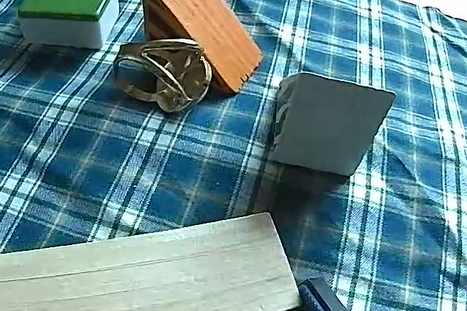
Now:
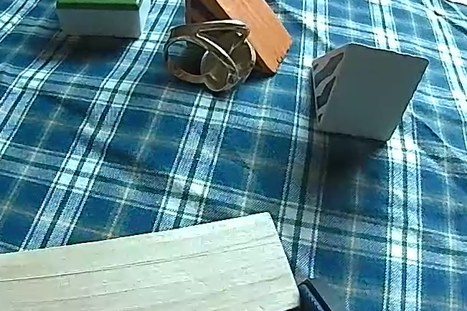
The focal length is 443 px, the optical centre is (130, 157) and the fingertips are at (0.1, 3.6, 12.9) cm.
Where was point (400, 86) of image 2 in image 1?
[363, 117]
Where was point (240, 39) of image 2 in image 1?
[196, 58]
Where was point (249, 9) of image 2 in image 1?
[213, 23]
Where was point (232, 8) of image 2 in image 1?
[191, 23]
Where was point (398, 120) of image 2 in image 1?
[365, 153]
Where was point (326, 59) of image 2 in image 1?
[287, 84]
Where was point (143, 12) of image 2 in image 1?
[107, 22]
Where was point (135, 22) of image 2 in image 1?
[94, 33]
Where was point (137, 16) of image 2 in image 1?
[97, 27]
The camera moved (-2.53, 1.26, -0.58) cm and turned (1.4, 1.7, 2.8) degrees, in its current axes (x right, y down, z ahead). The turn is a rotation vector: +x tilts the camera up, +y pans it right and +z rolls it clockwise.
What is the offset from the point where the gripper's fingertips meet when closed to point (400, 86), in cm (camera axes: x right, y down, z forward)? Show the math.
Match in image 1: (363, 117)
Lens distortion: too large to triangulate
Estimated depth ≈ 12.8 cm
Right of the camera ≈ 9.1 cm
Down from the camera ≈ -2.4 cm
From the fingertips = (right, down, depth) − fingertips = (9.1, -2.4, 12.8) − (0.1, 3.6, 12.9) = (9.0, -6.0, -0.1) cm
If I closed now, would that point be between the fingertips? no
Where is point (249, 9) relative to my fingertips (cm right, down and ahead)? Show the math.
Match in image 1: (213, 23)
Lens distortion: too large to triangulate
Estimated depth ≈ 17.6 cm
Right of the camera ≈ 5.1 cm
Down from the camera ≈ -6.3 cm
From the fingertips = (right, down, depth) − fingertips = (5.1, -6.3, 17.6) − (0.1, 3.6, 12.9) = (5.0, -9.9, 4.7) cm
If I closed now, would that point be between the fingertips? no
